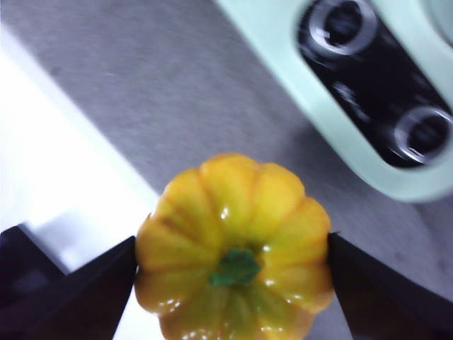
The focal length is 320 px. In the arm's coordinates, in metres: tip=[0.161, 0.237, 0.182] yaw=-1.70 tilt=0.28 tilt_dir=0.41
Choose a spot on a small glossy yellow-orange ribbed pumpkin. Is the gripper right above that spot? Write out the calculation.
Small glossy yellow-orange ribbed pumpkin: pixel (233, 244)
Where the gripper would land: (234, 245)
Error right in the image ≈ 0.002 m
Error up in the image ≈ 0.007 m
Image right, in the arm's axes = (cos(yaw), sin(yaw)) = (cos(-1.70), sin(-1.70)) = (-0.129, -0.992)
Image up, in the arm's axes = (-sin(yaw), cos(yaw)) = (0.992, -0.129)
Move = error right × image right + error up × image up = 0.002 × (-0.129, -0.992) + 0.007 × (0.992, -0.129) = (0.007, -0.003) m
New position = tip + move = (0.161, 0.237) + (0.007, -0.003) = (0.168, 0.234) m
Distance to move = √(0.007² + (-0.003)²) = 0.008 m
Lined up (within 0.02 m)? 0.008 < 0.02, so yes
